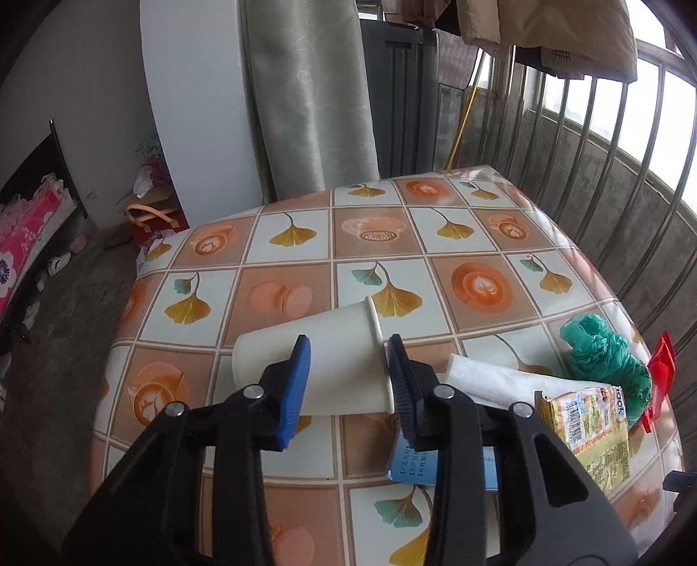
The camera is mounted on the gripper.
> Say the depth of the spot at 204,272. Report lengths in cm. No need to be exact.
26 cm.
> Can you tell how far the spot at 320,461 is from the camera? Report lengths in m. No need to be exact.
0.14 m.
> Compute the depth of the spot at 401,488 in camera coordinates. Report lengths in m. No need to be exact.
0.13 m.
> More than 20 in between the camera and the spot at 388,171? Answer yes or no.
Yes.
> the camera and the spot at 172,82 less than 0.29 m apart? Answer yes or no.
No.
